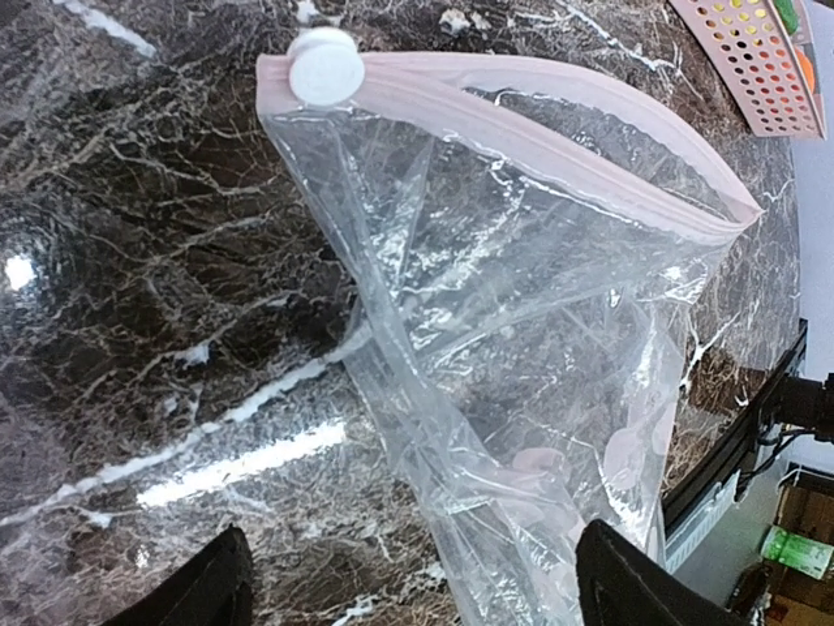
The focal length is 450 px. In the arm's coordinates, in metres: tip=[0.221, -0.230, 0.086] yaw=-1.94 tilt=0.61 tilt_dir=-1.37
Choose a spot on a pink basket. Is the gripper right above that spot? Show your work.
Pink basket: at (743, 35)
Spot straight below the gripper: (314, 448)
Gap right in the image ≈ 0.323 m
Gap up in the image ≈ 0.254 m
Image right, in the arm's axes = (cos(yaw), sin(yaw)) = (cos(-1.94), sin(-1.94)) = (-0.361, -0.933)
Image up, in the arm's axes = (-sin(yaw), cos(yaw)) = (0.933, -0.361)
Move = gap right · image right + gap up · image up = 0.323 · (-0.361, -0.933) + 0.254 · (0.933, -0.361) = (0.120, -0.393) m
Target = tip + move = (0.221, -0.230) + (0.120, -0.393) = (0.341, -0.623) m
Distance to move = √(0.120² + (-0.393)²) = 0.411 m
Lined up (within 0.02 m)? 0.411 ≥ 0.02, so no
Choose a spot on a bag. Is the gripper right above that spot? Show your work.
Bag: at (523, 214)
Spot straight below the gripper: (314, 448)
Gap right in the image ≈ 0.094 m
Gap up in the image ≈ 0.086 m
Image right, in the arm's axes = (cos(yaw), sin(yaw)) = (cos(-1.94), sin(-1.94)) = (-0.361, -0.933)
Image up, in the arm's axes = (-sin(yaw), cos(yaw)) = (0.933, -0.361)
Move = gap right · image right + gap up · image up = 0.094 · (-0.361, -0.933) + 0.086 · (0.933, -0.361) = (0.046, -0.119) m
Target = tip + move = (0.221, -0.230) + (0.046, -0.119) = (0.267, -0.349) m
Distance to move = √(0.046² + (-0.119)²) = 0.128 m
Lined up (within 0.02 m)? 0.128 ≥ 0.02, so no
